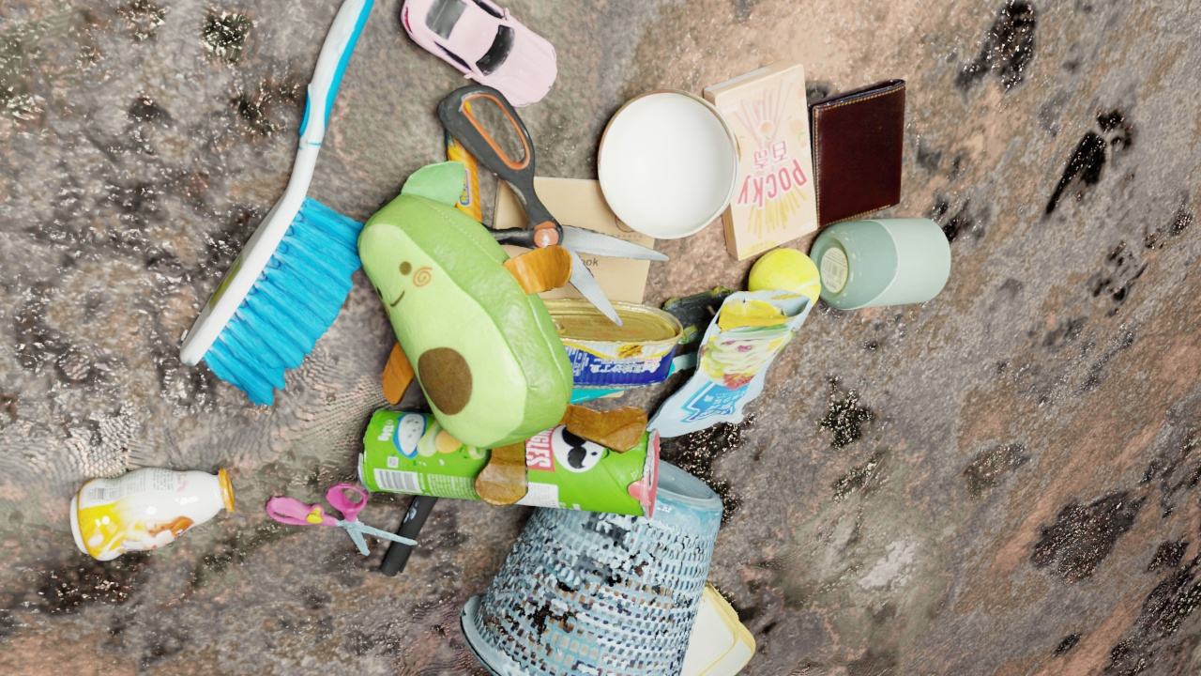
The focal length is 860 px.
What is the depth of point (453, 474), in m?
0.659
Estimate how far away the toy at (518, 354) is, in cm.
61.1
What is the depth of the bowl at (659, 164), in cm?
68.4
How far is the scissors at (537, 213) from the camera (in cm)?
65.1
